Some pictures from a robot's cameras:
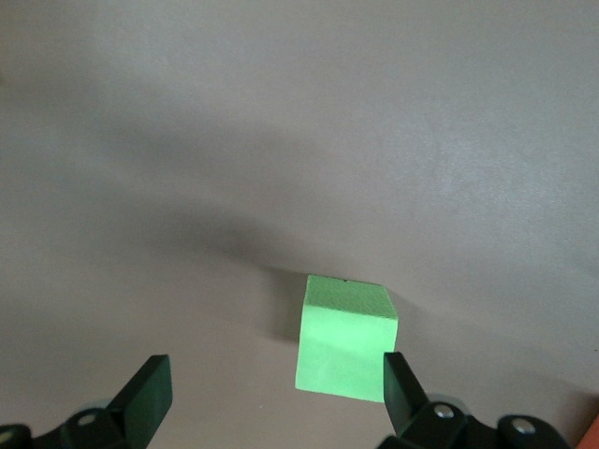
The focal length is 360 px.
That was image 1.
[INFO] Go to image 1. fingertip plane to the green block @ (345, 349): 0.06 m
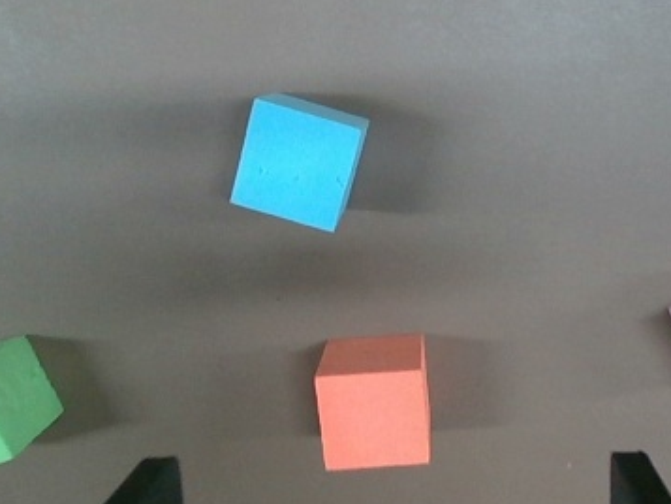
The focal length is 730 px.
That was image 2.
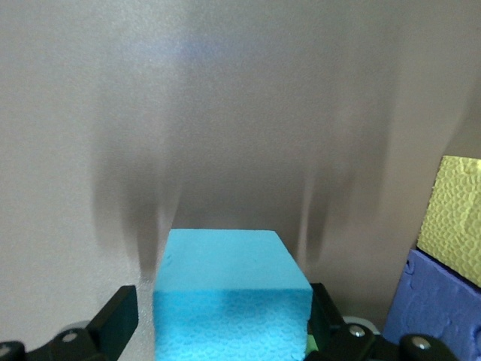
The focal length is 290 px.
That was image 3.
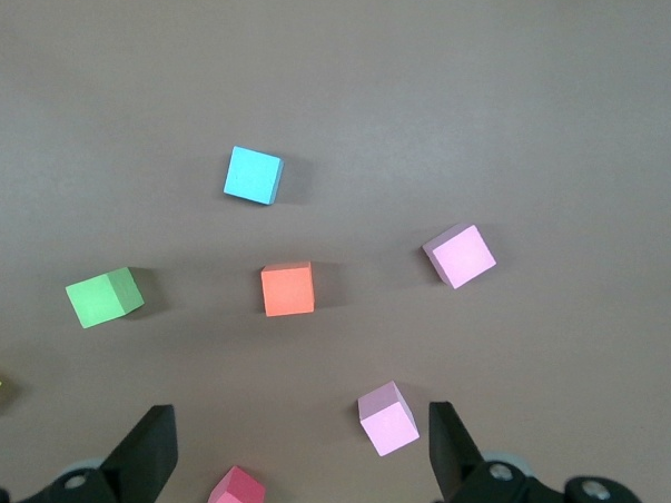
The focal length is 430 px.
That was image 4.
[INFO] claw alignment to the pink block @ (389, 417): Right 0.09 m, down 0.21 m
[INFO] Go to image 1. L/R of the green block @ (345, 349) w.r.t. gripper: Right
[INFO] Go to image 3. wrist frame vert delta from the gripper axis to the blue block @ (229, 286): Up 0.03 m
